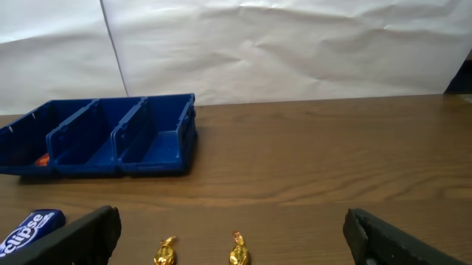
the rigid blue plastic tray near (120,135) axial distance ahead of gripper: 24.2 cm
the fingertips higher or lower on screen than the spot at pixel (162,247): higher
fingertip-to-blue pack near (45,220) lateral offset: left by 22.9 cm
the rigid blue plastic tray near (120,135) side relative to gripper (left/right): left
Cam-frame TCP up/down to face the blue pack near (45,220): down
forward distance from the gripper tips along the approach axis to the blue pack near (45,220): 12.6 cm
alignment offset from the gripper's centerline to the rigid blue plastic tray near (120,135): left by 17.7 cm; down by 9.8 cm
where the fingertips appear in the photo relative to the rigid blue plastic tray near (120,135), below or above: below
